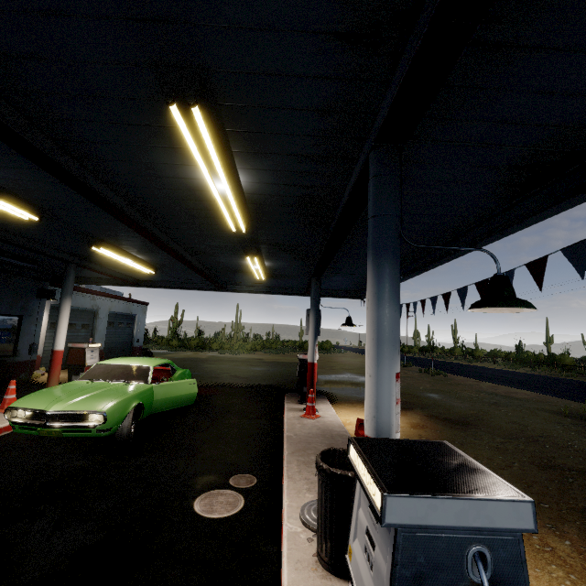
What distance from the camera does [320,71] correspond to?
218 centimetres

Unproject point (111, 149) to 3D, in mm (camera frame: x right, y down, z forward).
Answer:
(-2035, -1605, 3281)

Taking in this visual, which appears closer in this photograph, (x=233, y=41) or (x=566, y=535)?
(x=233, y=41)

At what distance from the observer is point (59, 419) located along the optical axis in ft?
17.3

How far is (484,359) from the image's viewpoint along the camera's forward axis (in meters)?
38.6

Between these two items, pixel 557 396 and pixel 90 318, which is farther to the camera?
pixel 90 318

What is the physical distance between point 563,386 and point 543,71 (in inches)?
785

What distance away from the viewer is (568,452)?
610 cm

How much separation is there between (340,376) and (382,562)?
1672cm

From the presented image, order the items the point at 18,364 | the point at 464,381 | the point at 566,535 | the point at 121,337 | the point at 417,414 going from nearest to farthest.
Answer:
the point at 566,535, the point at 417,414, the point at 18,364, the point at 464,381, the point at 121,337

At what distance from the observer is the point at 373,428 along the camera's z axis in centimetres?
234

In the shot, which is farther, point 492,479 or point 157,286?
point 157,286

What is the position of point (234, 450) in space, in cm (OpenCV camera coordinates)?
(-117, 316, 589)

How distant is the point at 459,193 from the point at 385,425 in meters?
3.17

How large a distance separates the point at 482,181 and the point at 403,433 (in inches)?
240

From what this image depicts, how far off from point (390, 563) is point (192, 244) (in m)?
6.65

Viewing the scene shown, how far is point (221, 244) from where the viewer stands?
262 inches

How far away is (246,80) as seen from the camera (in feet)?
7.48

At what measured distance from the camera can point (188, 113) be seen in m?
2.50

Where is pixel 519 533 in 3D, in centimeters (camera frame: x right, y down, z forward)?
(93, 99, 120)

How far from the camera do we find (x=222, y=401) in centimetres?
985

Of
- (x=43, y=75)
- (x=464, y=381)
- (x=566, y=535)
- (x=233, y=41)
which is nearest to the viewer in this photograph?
(x=233, y=41)

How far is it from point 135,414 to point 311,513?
15.0 ft
